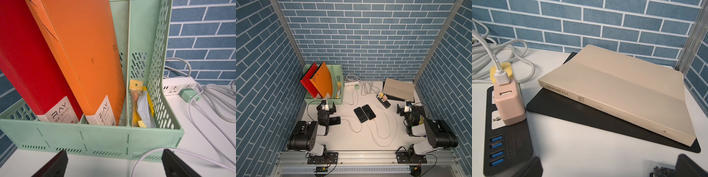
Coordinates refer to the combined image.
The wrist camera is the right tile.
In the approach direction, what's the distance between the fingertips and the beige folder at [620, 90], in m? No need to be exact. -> 0.20 metres
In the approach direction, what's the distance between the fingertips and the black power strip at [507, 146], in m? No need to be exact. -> 0.05 metres
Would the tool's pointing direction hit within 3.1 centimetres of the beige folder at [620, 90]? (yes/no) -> No
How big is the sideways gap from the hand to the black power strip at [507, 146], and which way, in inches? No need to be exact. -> 5 inches left
